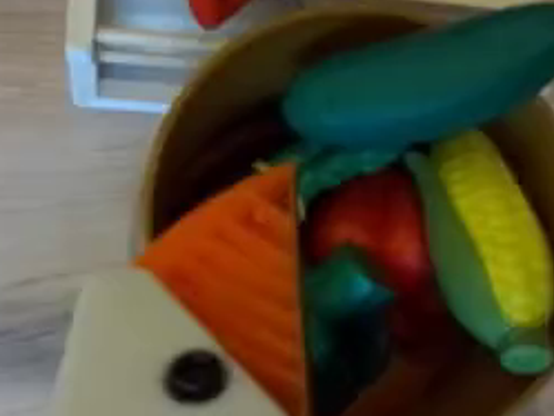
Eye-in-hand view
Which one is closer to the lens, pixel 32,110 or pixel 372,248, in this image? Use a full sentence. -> Between pixel 32,110 and pixel 372,248, the one more in the foreground is pixel 372,248.
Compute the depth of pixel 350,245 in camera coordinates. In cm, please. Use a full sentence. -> As far as I can tell, pixel 350,245 is 27.8 cm from the camera.
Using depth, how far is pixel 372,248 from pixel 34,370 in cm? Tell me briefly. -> The distance separating pixel 372,248 and pixel 34,370 is roughly 13.9 cm.
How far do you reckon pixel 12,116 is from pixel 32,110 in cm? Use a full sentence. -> Measured in 3D, the distance from pixel 12,116 to pixel 32,110 is 0.9 cm.
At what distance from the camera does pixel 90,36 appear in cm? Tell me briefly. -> The camera is separated from pixel 90,36 by 30.8 cm.
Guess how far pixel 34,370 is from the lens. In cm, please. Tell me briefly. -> Pixel 34,370 lies at roughly 31.5 cm from the camera.
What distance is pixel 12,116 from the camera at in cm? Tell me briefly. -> Along the camera's viewing axis, pixel 12,116 is 34.7 cm out.
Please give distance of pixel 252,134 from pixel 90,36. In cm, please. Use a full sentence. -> The real-world distance between pixel 252,134 and pixel 90,36 is approximately 7.2 cm.
